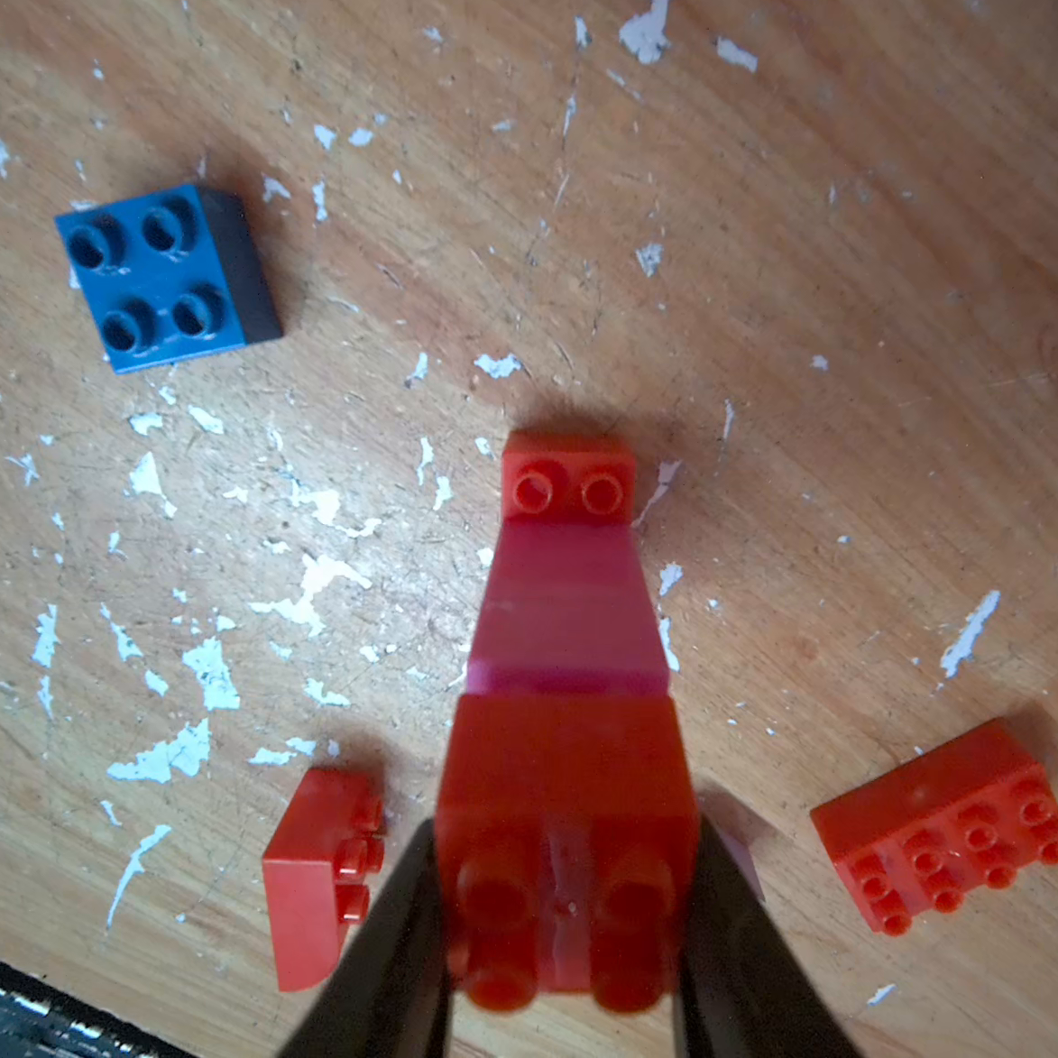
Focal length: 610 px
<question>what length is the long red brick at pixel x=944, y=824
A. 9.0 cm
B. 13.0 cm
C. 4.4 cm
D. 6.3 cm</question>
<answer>D.</answer>
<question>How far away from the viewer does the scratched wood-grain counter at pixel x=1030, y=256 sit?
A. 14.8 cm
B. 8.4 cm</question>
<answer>A.</answer>
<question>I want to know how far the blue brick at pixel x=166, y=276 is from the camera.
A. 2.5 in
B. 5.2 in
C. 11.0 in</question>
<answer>B.</answer>
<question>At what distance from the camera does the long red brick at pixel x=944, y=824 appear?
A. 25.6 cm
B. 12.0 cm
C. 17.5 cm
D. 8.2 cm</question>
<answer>C.</answer>
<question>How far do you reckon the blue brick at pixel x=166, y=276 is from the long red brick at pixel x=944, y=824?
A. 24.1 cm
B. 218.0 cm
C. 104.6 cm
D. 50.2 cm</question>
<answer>A.</answer>
